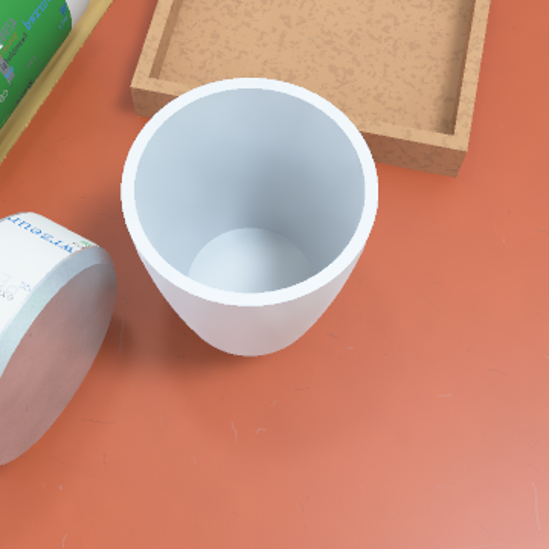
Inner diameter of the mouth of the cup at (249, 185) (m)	0.073 m
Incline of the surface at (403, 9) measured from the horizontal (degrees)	0 deg
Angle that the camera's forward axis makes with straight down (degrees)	23 deg
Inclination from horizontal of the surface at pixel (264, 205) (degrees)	79 deg
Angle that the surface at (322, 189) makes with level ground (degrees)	82 deg
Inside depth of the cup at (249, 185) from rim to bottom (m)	0.084 m
